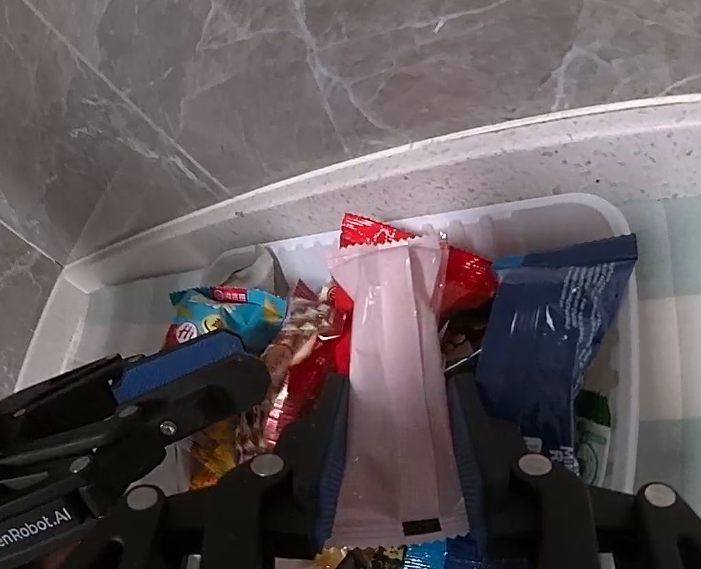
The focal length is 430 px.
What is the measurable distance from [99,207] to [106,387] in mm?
265

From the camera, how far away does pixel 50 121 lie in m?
0.244

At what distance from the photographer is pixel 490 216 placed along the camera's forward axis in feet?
0.610

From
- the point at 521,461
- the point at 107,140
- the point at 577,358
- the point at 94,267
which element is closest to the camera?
the point at 521,461

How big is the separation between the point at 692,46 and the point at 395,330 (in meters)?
0.157

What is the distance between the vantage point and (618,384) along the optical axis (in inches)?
4.64

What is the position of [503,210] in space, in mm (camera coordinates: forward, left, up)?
(182, -69, 34)

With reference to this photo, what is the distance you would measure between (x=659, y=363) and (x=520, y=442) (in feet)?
0.325

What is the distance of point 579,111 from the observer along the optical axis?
0.149 metres

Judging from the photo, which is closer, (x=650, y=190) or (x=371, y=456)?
(x=371, y=456)

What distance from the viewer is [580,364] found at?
109mm

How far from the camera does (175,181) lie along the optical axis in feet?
0.920

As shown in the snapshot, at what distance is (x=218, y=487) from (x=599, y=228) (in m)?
0.164

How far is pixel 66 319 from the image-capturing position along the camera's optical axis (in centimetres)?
54.2

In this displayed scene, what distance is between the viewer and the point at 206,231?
30.6 cm

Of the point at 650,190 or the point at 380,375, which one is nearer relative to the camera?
the point at 380,375

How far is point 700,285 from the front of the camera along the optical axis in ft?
0.441

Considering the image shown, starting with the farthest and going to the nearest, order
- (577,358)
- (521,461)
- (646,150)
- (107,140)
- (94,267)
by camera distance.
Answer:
(94,267) > (107,140) > (646,150) > (577,358) > (521,461)

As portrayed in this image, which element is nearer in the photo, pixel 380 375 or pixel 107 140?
pixel 380 375

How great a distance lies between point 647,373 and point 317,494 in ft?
0.453

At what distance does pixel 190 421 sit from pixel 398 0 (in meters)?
0.167

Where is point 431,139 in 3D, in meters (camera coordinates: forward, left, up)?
(0.193, -0.038, 0.070)

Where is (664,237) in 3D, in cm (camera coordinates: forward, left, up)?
(15.0, -13.9, 2.1)
